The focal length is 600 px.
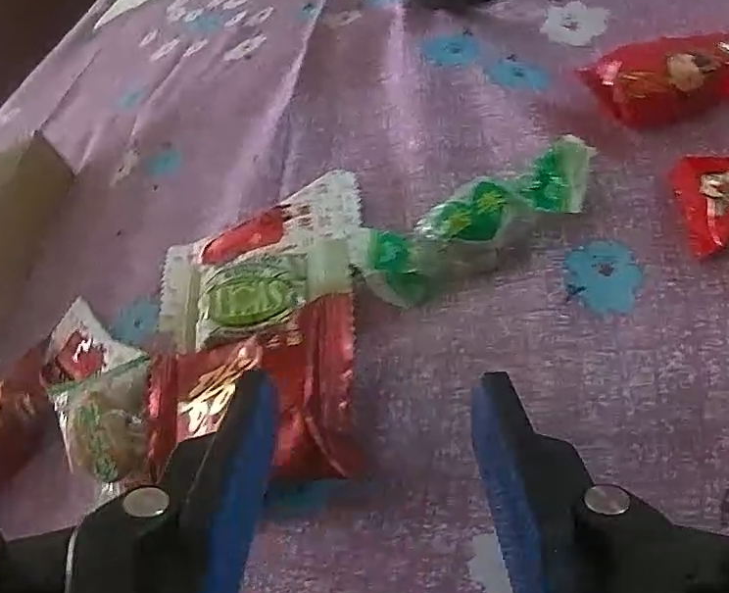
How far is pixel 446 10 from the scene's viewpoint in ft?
0.776

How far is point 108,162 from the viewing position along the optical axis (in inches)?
12.07

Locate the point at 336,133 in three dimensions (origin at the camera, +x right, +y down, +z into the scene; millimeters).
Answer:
(-11, -61, 223)

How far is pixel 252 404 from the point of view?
4.31 inches

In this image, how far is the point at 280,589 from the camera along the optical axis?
0.446 ft

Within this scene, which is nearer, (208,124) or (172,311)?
(172,311)

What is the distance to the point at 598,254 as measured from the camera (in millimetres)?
148

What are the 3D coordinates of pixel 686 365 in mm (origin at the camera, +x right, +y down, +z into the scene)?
(72, 17, 122)

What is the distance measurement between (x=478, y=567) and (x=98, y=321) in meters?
0.174

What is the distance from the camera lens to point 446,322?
0.159 meters

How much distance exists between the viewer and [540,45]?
0.661ft

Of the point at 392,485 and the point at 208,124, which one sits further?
the point at 208,124

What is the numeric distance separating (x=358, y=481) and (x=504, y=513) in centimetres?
6.0

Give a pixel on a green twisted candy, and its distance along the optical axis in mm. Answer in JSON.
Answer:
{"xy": [481, 219], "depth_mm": 157}

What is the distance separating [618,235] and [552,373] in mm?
42

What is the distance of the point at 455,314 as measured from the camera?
15.9 cm

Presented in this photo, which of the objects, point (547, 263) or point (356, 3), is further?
point (356, 3)

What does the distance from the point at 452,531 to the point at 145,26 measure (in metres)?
0.461
